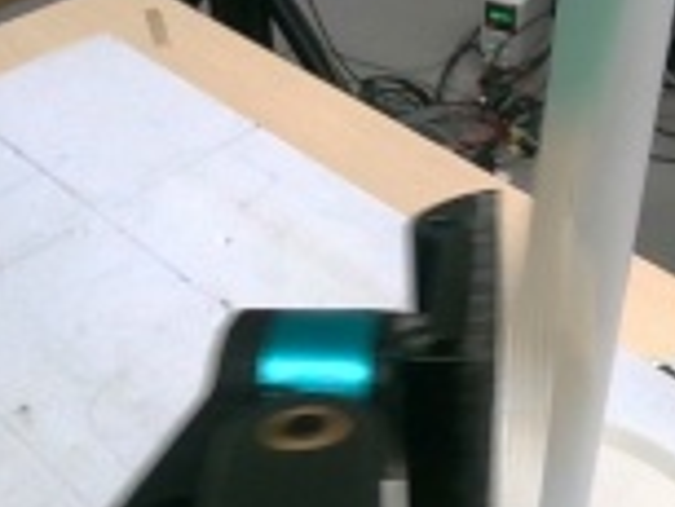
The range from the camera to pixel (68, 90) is 75.5 cm.
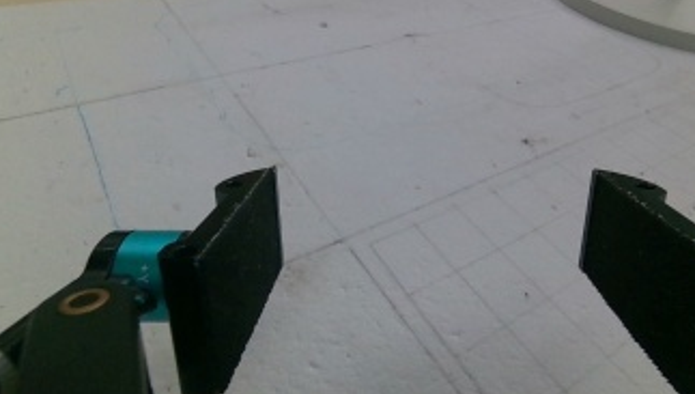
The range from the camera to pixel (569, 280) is 15.5 cm.
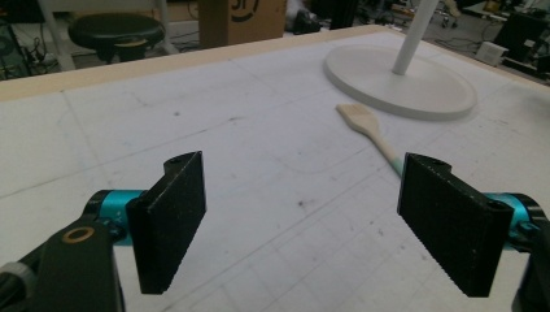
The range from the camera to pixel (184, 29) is 226.2 cm.
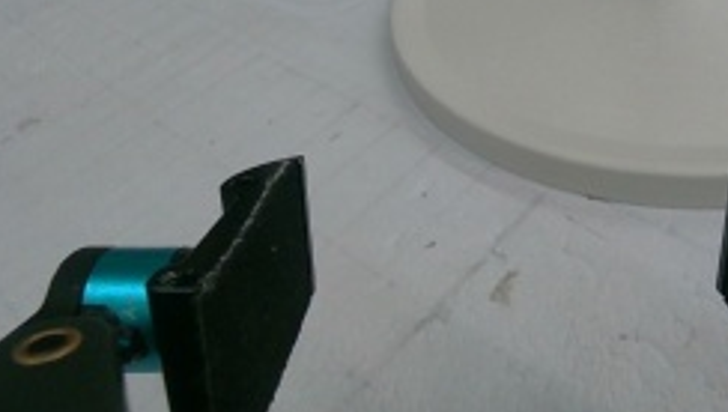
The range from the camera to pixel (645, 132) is 17.1 cm.
